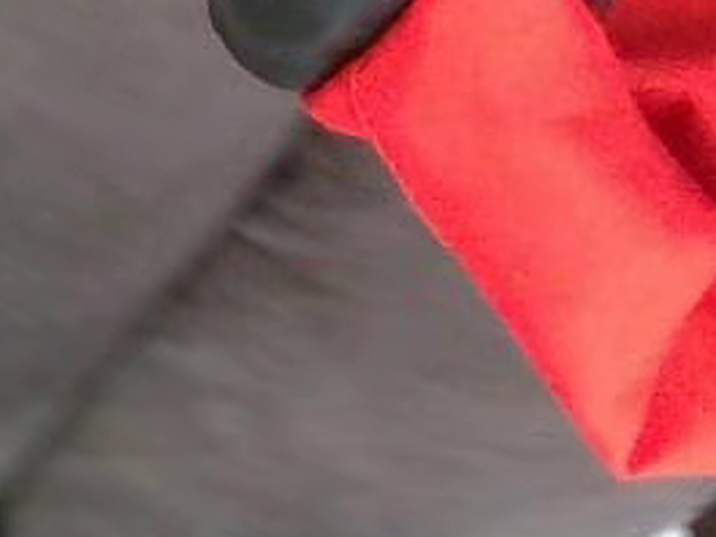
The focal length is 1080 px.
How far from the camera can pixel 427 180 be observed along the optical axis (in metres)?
0.079

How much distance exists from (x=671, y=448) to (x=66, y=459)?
50.6cm

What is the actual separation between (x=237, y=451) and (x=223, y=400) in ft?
0.085

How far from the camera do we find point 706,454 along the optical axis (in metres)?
0.108

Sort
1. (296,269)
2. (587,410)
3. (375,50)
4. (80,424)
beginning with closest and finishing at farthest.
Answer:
(375,50), (587,410), (296,269), (80,424)

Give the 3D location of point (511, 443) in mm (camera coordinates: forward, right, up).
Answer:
(458, 64, -72)

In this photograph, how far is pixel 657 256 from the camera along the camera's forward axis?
70 millimetres

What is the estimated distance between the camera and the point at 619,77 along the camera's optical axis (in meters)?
0.068

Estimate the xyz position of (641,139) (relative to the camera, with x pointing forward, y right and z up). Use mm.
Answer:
(69, 18, 8)

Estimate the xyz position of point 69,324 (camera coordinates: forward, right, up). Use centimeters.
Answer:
(49.8, -13.0, -2.4)

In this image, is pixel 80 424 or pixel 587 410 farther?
pixel 80 424

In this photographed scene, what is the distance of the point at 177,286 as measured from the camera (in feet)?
1.647

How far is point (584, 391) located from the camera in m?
0.089

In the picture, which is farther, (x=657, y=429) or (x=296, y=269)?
(x=296, y=269)

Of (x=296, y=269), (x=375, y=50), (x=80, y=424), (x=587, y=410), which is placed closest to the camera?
(x=375, y=50)

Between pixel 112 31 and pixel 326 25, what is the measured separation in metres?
0.320

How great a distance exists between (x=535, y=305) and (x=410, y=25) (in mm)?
23

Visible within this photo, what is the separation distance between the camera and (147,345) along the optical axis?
1.699ft

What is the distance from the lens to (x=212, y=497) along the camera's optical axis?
52.4cm

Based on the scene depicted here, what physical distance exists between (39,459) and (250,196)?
0.219m

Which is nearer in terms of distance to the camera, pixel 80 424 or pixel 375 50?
pixel 375 50

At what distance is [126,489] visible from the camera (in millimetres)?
550

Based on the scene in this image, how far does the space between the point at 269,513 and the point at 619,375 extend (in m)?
0.447
